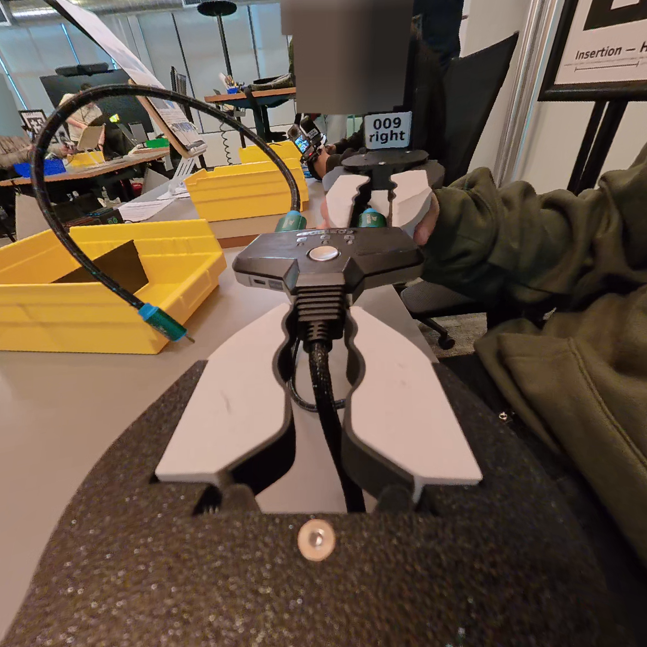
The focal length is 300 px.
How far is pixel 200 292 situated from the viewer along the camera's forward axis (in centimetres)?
42.3

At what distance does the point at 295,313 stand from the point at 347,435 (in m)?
0.065

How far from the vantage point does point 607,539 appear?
18.9 centimetres

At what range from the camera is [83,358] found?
366 mm

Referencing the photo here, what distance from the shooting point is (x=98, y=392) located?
315 mm

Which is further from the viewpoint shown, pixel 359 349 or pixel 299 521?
pixel 359 349

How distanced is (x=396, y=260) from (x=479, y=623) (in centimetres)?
12.8

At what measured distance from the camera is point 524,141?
307.1cm

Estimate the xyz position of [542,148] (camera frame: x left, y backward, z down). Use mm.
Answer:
(-2041, -2915, -1632)

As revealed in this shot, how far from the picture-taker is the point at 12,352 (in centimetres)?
38.8

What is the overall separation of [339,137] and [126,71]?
261.9 centimetres

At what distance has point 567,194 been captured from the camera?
1.141 feet

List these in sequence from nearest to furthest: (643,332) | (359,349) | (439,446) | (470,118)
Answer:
(439,446), (359,349), (643,332), (470,118)

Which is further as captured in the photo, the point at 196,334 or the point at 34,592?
the point at 196,334

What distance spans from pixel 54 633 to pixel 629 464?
259 mm

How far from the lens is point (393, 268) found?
145mm

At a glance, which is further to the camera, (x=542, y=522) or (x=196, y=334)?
(x=196, y=334)

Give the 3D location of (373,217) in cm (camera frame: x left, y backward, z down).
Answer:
(-3.0, -18.9, -6.5)

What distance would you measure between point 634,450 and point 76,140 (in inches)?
171.89

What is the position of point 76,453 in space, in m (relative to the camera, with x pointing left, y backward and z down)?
(0.214, -0.253, 0.113)

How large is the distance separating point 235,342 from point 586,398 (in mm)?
238

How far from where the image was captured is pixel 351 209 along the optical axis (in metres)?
0.199

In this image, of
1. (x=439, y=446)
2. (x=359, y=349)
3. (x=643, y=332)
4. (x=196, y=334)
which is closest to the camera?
(x=439, y=446)
